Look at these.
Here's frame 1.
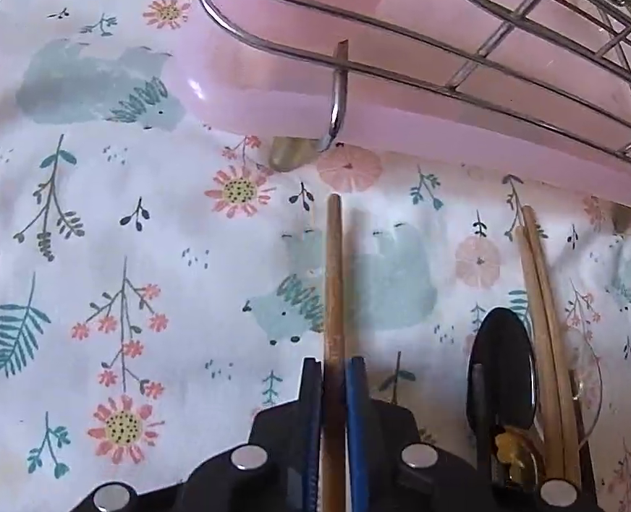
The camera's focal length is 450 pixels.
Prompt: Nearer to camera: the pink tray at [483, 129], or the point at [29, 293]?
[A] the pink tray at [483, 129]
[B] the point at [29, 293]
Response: B

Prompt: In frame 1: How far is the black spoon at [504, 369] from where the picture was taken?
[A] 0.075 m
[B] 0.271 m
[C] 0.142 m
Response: C

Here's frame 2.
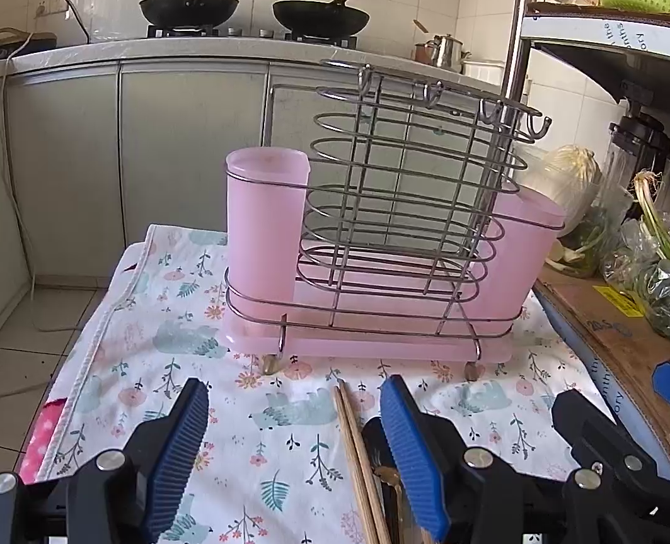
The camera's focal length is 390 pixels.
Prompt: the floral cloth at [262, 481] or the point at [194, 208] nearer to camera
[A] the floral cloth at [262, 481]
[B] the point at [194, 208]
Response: A

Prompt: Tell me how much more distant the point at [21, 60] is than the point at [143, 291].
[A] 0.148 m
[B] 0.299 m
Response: B

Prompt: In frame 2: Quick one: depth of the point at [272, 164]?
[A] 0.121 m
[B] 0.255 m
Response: B

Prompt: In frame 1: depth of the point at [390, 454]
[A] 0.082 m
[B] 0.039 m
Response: A

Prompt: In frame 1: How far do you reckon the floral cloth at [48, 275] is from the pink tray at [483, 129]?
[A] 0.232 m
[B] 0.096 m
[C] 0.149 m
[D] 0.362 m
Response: C

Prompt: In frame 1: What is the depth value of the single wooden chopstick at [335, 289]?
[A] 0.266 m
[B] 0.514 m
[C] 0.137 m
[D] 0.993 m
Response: C

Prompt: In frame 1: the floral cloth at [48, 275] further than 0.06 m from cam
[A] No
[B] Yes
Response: B

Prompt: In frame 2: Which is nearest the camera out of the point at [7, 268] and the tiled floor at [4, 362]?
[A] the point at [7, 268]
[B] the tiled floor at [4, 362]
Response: B

